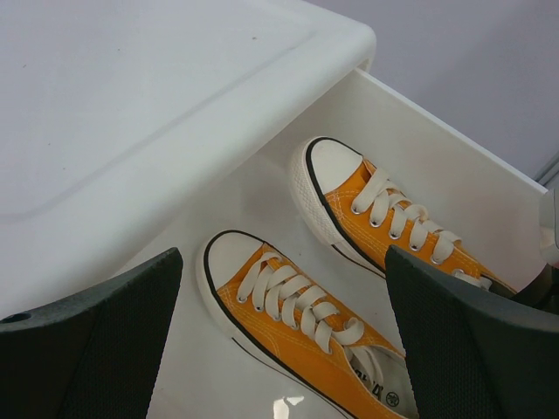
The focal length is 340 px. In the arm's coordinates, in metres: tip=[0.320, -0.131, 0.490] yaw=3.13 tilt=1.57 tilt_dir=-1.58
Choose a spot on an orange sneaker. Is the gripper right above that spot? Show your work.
Orange sneaker: at (265, 303)
Going straight down, the gripper lands at: (261, 374)
Offset right in the image ≈ -0.002 m
Offset up in the image ≈ 0.044 m
Image right, in the arm's axes = (cos(yaw), sin(yaw)) = (cos(3.13), sin(3.13)) = (-1.000, 0.012)
Image up, in the arm's axes = (-sin(yaw), cos(yaw)) = (-0.012, -1.000)
Move = offset right * image right + offset up * image up = -0.002 * (-1.000, 0.012) + 0.044 * (-0.012, -1.000) = (0.001, -0.044) m
Target = tip + move = (0.320, -0.131) + (0.001, -0.044) = (0.321, -0.175) m
Distance to move = sqrt(0.001^2 + (-0.044)^2) = 0.044 m
Lined up (within 0.02 m)? 0.044 >= 0.02, so no
